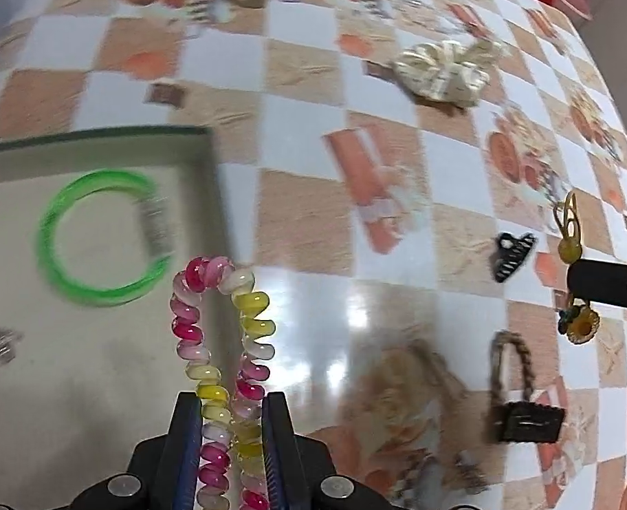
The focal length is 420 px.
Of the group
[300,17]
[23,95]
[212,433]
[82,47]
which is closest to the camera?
[212,433]

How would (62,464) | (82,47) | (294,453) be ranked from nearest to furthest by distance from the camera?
(294,453) → (62,464) → (82,47)

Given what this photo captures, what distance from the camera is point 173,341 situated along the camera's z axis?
21.1 cm

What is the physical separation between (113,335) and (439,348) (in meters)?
0.200

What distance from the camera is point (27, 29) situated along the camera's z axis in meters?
0.251

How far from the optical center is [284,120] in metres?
0.290

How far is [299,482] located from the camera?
7.5 centimetres

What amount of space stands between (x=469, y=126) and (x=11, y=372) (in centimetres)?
39.0

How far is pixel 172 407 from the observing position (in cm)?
19.9

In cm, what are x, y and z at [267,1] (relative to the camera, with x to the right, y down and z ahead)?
(-3.1, -23.2, 33.8)

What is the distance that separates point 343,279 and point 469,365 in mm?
107

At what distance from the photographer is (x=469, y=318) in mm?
283

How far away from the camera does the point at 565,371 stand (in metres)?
0.302

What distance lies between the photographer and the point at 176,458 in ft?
0.248

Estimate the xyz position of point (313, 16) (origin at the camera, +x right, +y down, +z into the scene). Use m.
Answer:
(0.009, -0.218, 0.347)

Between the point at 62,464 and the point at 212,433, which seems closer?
the point at 212,433

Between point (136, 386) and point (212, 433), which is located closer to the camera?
point (212, 433)

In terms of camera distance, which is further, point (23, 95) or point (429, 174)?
point (429, 174)

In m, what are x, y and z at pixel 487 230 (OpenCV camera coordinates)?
(0.139, -0.021, 0.317)

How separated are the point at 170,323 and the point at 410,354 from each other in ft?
0.483

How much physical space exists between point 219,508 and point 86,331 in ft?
0.434

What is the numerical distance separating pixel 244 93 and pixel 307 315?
0.537 feet

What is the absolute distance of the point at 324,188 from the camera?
0.918 feet
